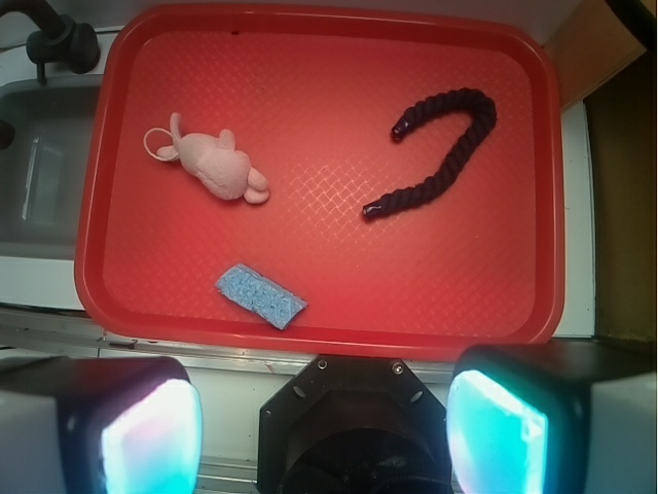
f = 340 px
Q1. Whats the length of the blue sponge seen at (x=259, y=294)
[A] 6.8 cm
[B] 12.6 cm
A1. A

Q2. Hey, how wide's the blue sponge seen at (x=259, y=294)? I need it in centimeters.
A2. 2.9 cm

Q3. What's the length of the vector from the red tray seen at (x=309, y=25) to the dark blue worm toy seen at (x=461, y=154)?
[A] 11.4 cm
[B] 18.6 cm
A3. B

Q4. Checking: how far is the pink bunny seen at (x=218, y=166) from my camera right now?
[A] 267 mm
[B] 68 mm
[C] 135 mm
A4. A

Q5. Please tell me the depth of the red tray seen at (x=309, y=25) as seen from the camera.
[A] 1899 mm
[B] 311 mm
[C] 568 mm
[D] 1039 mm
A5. B

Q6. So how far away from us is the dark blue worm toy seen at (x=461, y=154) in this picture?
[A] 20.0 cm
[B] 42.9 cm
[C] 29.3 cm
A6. C

